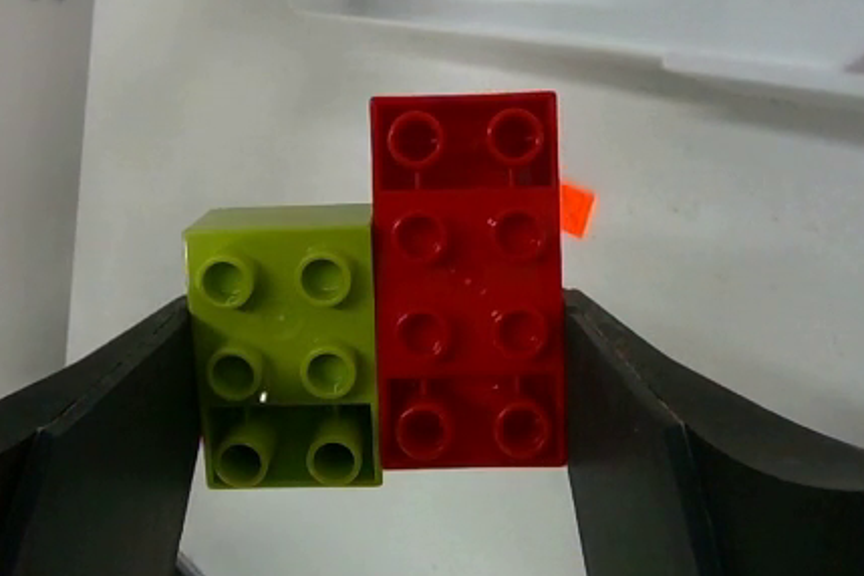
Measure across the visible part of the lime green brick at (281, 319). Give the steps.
Physical size ≈ 4.7 cm
Edge pixels: (277, 209), (288, 487)
Size in the image = √((288 - 277)² + (487 - 209)²) = 278 px
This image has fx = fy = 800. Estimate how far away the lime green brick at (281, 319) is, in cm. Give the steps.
Depth = focal length · physical size / size in the image = 800 · 4.7 / 278 = 13.5 cm
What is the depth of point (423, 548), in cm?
33.5
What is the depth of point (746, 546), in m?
0.062
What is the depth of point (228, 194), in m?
0.482
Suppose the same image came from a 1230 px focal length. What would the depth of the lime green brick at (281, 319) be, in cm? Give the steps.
Depth = focal length · physical size / size in the image = 1230 · 4.7 / 278 = 20.8 cm
